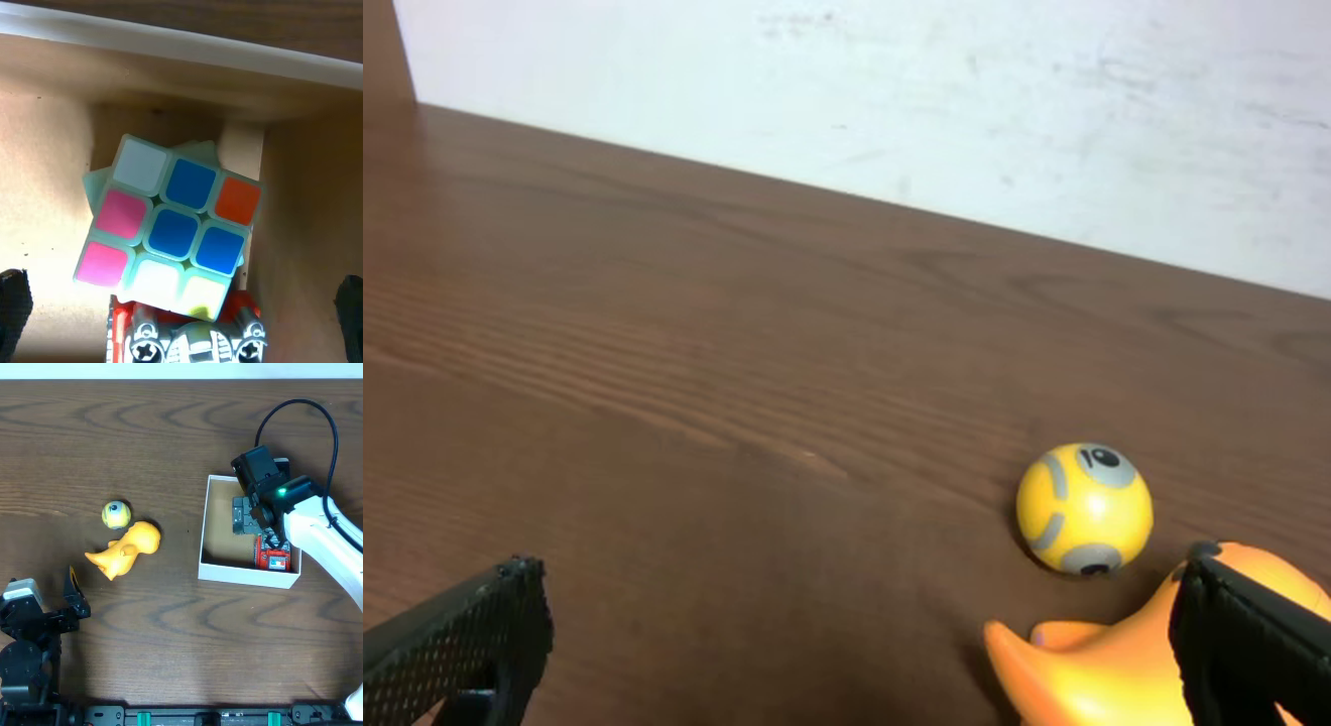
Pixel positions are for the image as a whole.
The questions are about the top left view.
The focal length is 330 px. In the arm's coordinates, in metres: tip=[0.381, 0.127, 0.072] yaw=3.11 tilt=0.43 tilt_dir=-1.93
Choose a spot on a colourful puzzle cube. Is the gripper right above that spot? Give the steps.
Colourful puzzle cube: pixel (170, 226)
Going straight down, the gripper lands at: (169, 274)
Error right in the picture ≈ 0.000 m
Error up in the picture ≈ 0.018 m
Picture right, in the arm's axes = (cos(yaw), sin(yaw)) = (cos(3.11), sin(3.11)) = (-1.000, 0.032)
Picture up, in the arm's axes = (-sin(yaw), cos(yaw)) = (-0.032, -1.000)
Move = error right · picture right + error up · picture up = 0.000 · (-1.000, 0.032) + 0.018 · (-0.032, -1.000) = (-0.001, -0.018) m
Goal = tip + move = (0.381, 0.127) + (-0.001, -0.018) = (0.380, 0.109) m
Distance to move = √((-0.001)² + (-0.018)²) = 0.018 m
Lined up (within 0.02 m)? 0.018 < 0.02, so yes
